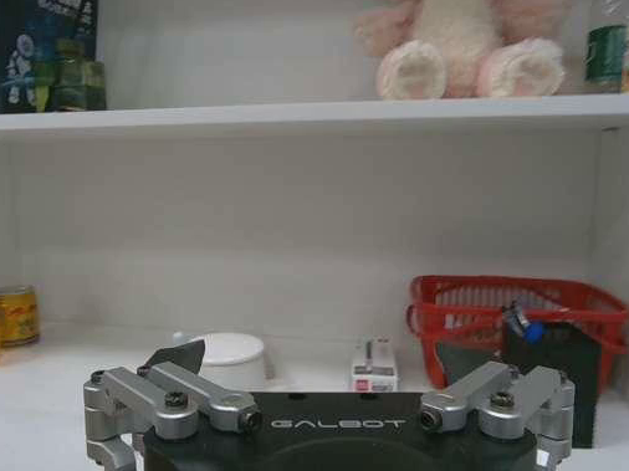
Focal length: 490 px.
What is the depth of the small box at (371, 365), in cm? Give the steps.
True span: about 5.6 cm
Opposite edges: (352, 365), (395, 365)
Span in pixels = 395 - 352 = 43 px
Distance = focal length * true span / span in pixels = 490 * 5.6 / 43 = 63.8 cm
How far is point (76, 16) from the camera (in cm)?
76.5
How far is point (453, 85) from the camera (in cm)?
56.6
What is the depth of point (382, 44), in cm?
59.9
